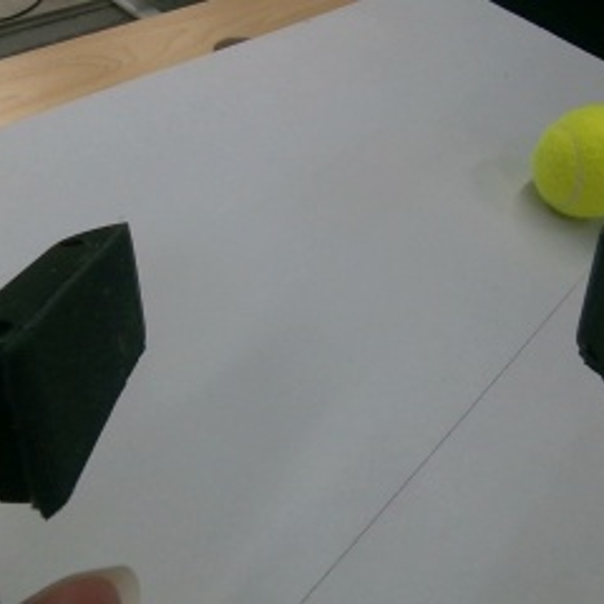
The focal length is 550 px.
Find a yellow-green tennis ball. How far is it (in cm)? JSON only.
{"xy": [592, 159], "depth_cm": 30.3}
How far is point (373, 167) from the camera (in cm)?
34.7
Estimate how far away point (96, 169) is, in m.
0.31
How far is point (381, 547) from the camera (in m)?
0.20
